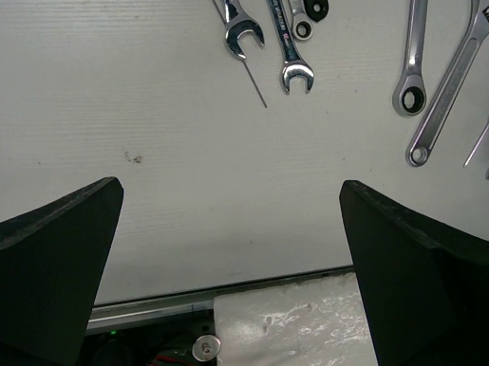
Prompt: What's the along-axis gap between the gripper tips and the metal rail at (154, 314)?
Response: about 20 mm

Prompt: Determine the left-right offset of the metal rail at (154, 314) from the fingertips.
Response: left by 84 mm

